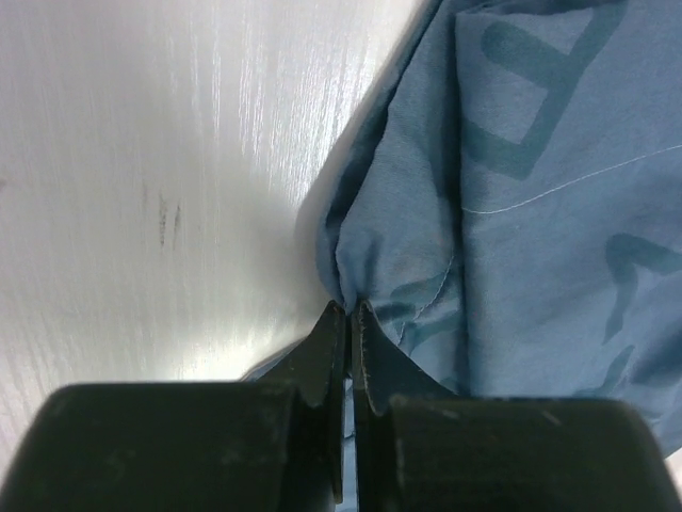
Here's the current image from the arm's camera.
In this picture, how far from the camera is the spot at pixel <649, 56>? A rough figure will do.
approximately 13 centimetres
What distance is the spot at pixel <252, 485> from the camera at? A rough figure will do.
approximately 3 centimetres
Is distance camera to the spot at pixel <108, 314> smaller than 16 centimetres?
yes
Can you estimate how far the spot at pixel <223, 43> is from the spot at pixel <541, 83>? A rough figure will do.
approximately 9 centimetres
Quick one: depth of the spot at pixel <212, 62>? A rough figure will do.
approximately 9 centimetres
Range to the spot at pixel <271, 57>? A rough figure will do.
approximately 9 centimetres
